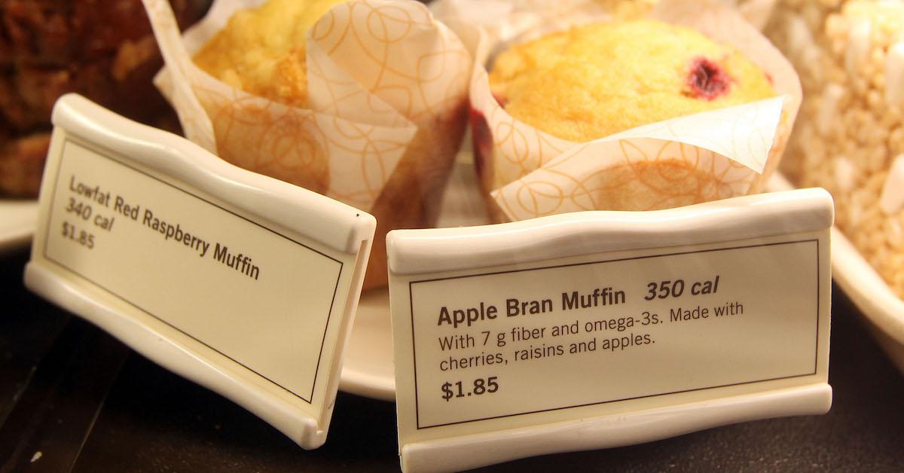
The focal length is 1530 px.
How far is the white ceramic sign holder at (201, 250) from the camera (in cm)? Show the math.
Edge pixels: (39, 199), (351, 327)
Real span ≈ 7.1 cm
Span in the image = √((351 - 39)² + (327 - 199)²) = 337 px
Depth = focal length · real span / span in the image = 1530 · 7.1 / 337 = 32.2 cm
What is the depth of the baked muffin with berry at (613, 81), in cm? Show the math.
Edge pixels: (500, 104), (734, 48)
Real span ≈ 5.6 cm
Span in the image = √((734 - 500)² + (104 - 48)²) = 241 px
Depth = focal length · real span / span in the image = 1530 · 5.6 / 241 = 35.6 cm
